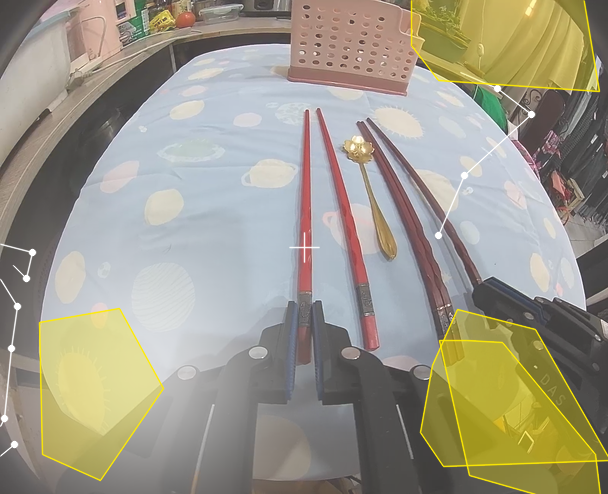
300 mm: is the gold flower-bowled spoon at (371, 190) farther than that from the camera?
No.
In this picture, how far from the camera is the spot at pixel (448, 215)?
175 mm.
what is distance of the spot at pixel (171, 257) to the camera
138 mm.
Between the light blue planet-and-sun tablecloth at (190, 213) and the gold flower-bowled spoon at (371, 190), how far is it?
140 mm.
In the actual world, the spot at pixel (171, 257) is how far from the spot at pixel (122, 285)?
44 mm.
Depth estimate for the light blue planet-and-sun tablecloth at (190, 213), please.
155 mm.
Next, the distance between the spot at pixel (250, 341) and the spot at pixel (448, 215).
184 mm.
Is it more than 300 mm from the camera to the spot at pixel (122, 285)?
No.
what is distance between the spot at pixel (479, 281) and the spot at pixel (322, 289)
120 mm.
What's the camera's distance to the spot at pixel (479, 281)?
138 mm.
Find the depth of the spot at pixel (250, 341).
120 mm.
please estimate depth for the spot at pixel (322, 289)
137 mm.
